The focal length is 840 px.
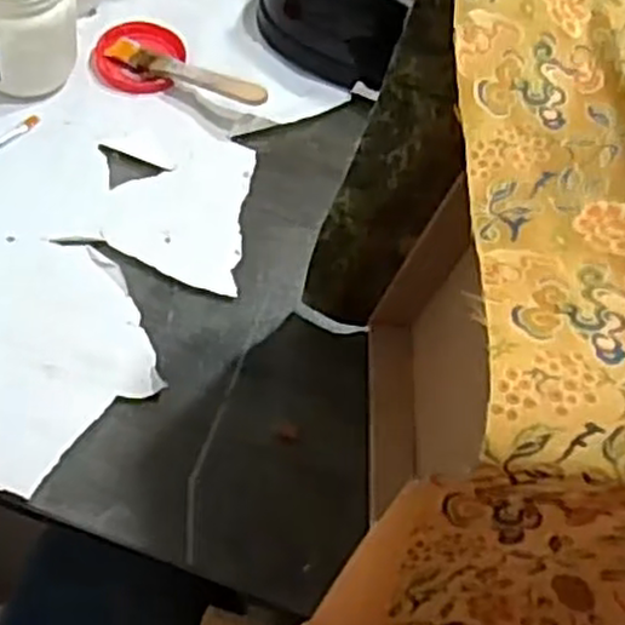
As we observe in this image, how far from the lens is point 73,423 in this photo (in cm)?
47.3

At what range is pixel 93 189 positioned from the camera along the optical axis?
0.564 meters

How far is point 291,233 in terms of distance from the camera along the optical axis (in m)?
0.596

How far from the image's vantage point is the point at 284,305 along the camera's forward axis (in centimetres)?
55.3

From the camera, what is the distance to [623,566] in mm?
285

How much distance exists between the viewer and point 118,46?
630mm

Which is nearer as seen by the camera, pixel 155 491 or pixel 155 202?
pixel 155 491

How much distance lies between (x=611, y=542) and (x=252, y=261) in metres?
0.329

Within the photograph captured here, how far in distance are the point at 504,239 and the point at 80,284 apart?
1.066 ft

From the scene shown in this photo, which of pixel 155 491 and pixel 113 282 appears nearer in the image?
pixel 155 491

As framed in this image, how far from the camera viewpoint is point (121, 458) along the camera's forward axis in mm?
476

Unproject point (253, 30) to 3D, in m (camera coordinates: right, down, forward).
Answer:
(-0.050, -0.237, 0.687)

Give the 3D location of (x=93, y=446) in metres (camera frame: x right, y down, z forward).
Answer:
(-0.124, 0.075, 0.472)

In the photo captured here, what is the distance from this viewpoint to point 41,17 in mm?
536

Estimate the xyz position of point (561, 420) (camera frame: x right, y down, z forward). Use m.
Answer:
(0.063, 0.027, 0.230)

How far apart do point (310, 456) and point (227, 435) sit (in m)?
0.049

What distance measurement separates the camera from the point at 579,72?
0.306m

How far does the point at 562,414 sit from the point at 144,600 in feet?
1.479

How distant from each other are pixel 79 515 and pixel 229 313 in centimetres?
15.4

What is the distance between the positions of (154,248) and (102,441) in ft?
0.450
